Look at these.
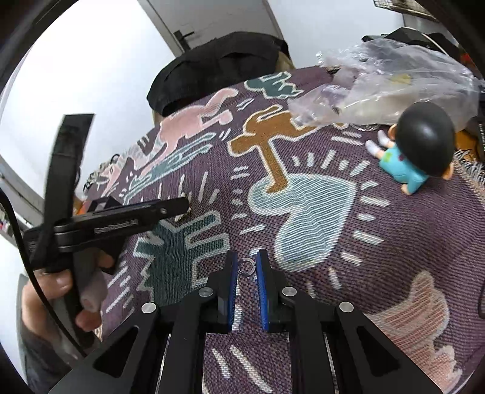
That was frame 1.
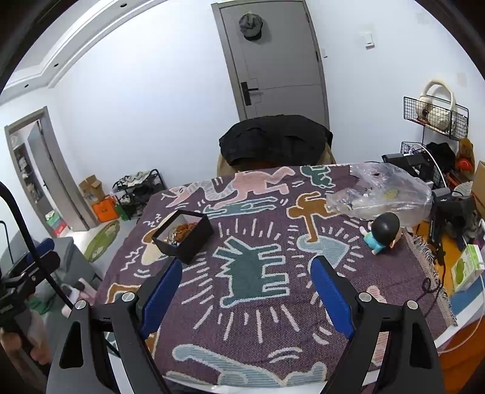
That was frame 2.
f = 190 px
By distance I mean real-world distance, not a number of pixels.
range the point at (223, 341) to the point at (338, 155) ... 181 cm
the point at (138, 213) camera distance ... 205 cm
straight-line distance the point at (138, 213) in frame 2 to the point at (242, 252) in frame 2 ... 211 cm
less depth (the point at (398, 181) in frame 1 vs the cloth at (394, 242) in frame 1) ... the cloth at (394, 242) in frame 1
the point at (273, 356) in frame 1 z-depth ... 11 cm
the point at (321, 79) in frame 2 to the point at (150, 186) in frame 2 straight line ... 211 cm
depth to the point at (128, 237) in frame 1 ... 26 cm
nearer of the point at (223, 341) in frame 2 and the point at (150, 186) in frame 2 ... the point at (223, 341) in frame 2
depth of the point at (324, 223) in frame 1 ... 16 cm
